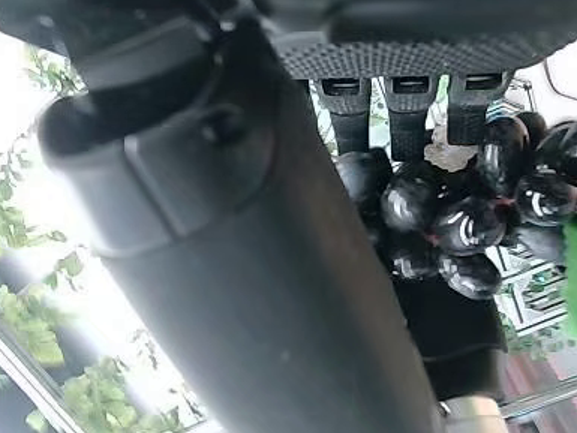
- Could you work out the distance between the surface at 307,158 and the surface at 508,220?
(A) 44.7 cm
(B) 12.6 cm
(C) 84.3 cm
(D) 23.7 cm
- B
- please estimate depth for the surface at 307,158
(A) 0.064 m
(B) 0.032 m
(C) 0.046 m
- A
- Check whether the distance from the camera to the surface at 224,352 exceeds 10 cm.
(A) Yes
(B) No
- B
